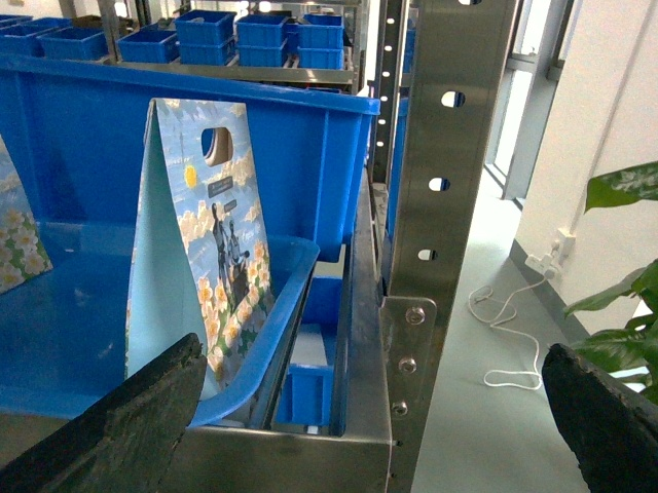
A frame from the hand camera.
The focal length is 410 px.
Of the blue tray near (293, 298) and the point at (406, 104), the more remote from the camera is the blue tray near (293, 298).
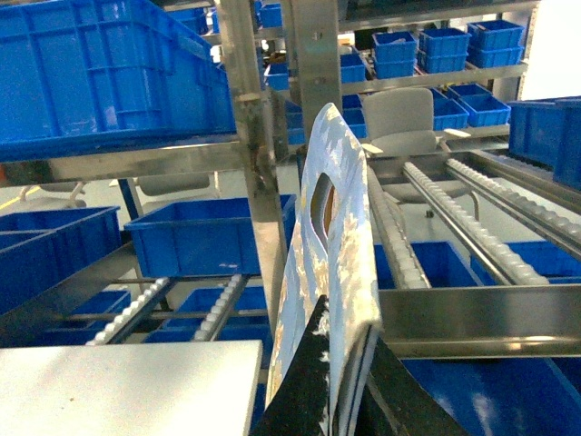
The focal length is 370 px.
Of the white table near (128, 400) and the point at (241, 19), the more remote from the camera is the white table near (128, 400).
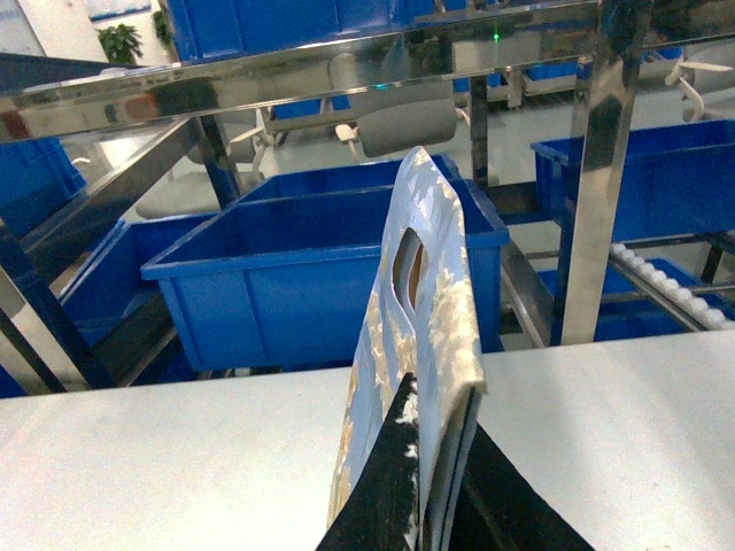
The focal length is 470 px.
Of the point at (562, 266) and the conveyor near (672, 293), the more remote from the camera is the conveyor near (672, 293).
